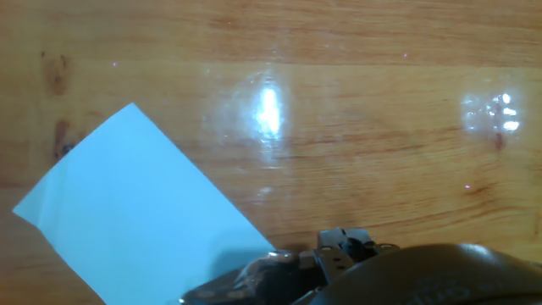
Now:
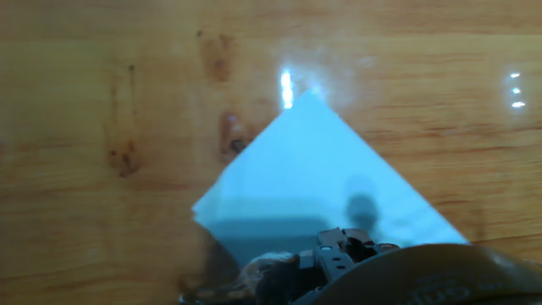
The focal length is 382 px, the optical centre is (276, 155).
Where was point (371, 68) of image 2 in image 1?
[189, 88]
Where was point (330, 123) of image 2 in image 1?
[150, 132]
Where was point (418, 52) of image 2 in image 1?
[229, 77]
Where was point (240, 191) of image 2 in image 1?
[65, 188]
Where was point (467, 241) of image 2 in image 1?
[265, 236]
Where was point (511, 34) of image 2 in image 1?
[307, 64]
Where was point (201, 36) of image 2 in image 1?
[45, 56]
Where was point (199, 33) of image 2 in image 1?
[43, 54]
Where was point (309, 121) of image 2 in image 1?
[132, 130]
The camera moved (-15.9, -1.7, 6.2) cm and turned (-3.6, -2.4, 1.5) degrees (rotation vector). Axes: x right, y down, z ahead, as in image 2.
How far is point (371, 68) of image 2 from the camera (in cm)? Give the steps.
In image 1: (189, 88)
Lens distortion: small
With the camera's turn undone = (189, 88) rotated by (3.6, 2.4, -1.5) degrees = (203, 66)
Parallax in x = 203 - 371 = -168 px
Pixels from centre = 203 - 276 = -73 px
Depth = (focal length × move right - pixels from centre × move ahead) / parallax = (382 × (-15.9) - (-73) × 6.2) / (-168) = (-6073.8 - (-452.6)) / (-168) = -5621.2 / (-168) = 33.5 cm
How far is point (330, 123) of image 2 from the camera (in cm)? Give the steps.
In image 1: (150, 132)
Lens distortion: small
With the camera's turn undone = (150, 132) rotated by (3.6, 2.4, -1.5) degrees = (166, 111)
Parallax in x = 166 - 330 = -164 px
Pixels from centre = 166 - 276 = -110 px
Depth = (focal length × move right - pixels from centre × move ahead) / parallax = (382 × (-15.9) - (-110) × 6.2) / (-164) = (-6073.8 - (-682)) / (-164) = -5391.8 / (-164) = 32.9 cm
